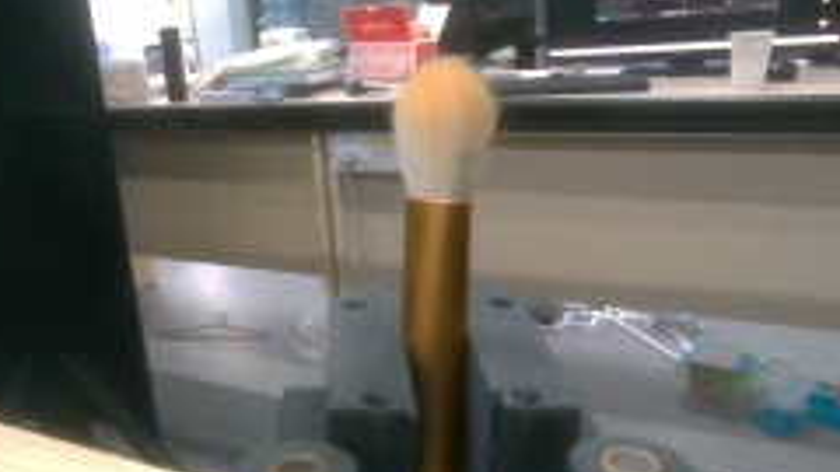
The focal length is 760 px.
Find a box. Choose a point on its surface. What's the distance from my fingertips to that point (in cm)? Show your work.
Where the fingertips would meet: pixel (413, 341), depth ≈ 11.2 cm
Box: pixel (393, 43), depth ≈ 176.7 cm
Ahead = object depth − fingertip depth = 176.7 − 11.2 = 165.5 cm
Right of the fingertips ≈ 8.4 cm
Down from the fingertips ≈ -59.6 cm
Straight-line distance = √(ahead² + right² + down²) = √(165.5² + 8.4² + (-59.6)²) = 176.1 cm
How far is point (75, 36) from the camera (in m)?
1.236
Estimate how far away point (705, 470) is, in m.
1.488
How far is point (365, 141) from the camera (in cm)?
154.1
